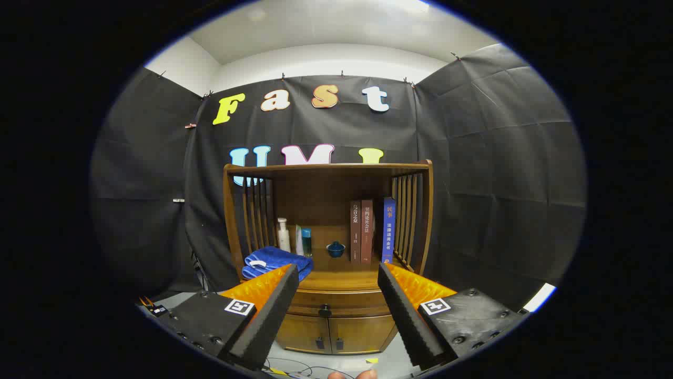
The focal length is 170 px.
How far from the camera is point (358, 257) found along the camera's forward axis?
1.919ft

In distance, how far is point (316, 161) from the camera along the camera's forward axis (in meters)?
1.10

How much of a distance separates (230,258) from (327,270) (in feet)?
3.49

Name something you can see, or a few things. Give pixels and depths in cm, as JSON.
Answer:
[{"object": "small dark blue lidded cup", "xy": [336, 249], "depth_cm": 63.0}, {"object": "drawer", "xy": [338, 302], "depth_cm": 39.3}, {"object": "white pump bottle", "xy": [283, 235], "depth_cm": 62.3}, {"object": "folded blue towel", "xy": [273, 261], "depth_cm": 46.5}, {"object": "teal bottle", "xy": [305, 242], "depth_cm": 62.6}, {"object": "blue book", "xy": [388, 229], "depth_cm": 55.3}]

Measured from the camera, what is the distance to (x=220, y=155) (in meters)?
1.03

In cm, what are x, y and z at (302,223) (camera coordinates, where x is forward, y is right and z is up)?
(74.1, -16.9, -13.6)

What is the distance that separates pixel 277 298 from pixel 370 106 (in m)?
1.38

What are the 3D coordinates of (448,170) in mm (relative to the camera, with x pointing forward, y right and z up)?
(878, 647, 181)

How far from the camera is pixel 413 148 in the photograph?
1.12 metres

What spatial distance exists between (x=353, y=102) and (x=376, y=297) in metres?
1.35

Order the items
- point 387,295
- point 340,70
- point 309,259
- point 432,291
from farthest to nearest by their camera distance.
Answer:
point 340,70, point 309,259, point 387,295, point 432,291

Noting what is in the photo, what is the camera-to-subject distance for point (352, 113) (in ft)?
3.69

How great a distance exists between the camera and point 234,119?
104.0cm

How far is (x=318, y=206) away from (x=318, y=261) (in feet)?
0.88

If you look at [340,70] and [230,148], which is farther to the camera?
[340,70]

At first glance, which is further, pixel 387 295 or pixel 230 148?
pixel 230 148

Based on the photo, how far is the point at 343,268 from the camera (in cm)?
54.5

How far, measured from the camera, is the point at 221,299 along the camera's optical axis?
0.06 meters
